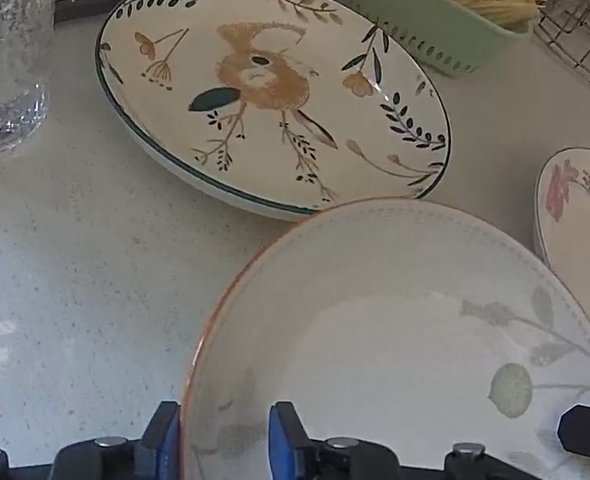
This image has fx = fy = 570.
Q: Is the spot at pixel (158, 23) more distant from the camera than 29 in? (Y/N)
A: N
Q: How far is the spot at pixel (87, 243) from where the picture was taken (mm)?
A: about 220 mm
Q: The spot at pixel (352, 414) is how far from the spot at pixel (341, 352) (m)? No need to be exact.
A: about 0.02 m
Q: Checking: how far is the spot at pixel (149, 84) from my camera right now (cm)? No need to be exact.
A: about 28 cm
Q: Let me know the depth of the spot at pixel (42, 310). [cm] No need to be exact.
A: about 20 cm
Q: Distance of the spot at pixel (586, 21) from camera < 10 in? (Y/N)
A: N
